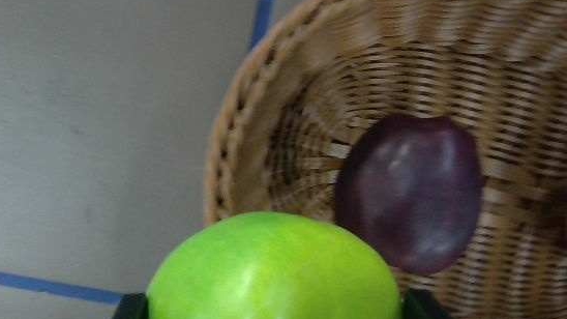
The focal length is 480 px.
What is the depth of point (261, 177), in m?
0.310
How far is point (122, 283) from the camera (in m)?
0.337
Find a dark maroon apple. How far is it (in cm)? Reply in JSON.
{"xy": [409, 180], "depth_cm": 25.2}
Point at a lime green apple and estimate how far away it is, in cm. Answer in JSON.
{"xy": [269, 297], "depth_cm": 14.1}
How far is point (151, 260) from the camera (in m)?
0.334
